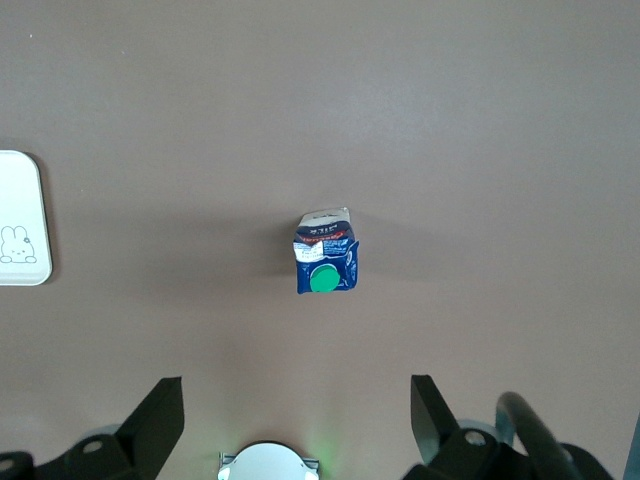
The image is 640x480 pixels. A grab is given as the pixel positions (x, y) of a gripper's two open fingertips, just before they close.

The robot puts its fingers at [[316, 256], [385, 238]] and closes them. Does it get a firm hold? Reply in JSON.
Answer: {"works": false, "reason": "finger_hits_object"}

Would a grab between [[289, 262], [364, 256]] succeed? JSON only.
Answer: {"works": true}

